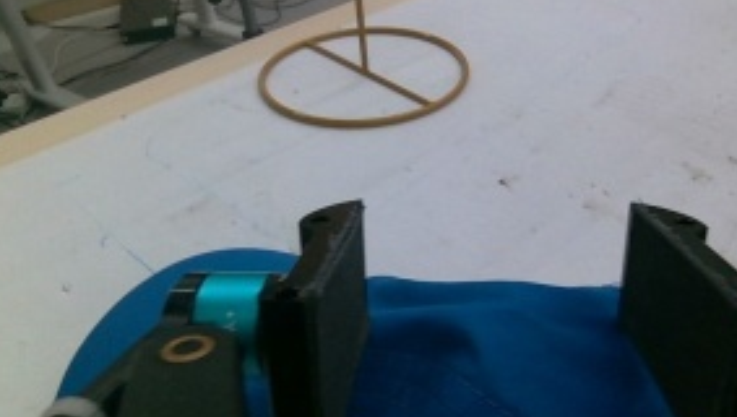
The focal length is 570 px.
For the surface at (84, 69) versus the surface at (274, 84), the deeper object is the surface at (84, 69).
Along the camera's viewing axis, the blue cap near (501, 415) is 12.1 cm out.
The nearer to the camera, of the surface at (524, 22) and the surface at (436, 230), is the surface at (436, 230).
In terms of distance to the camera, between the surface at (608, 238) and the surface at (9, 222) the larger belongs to the surface at (9, 222).
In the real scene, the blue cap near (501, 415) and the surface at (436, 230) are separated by 18.2 cm, point to point.
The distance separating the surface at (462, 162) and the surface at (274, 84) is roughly 17.2 cm.
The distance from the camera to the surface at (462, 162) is 34.5 cm.
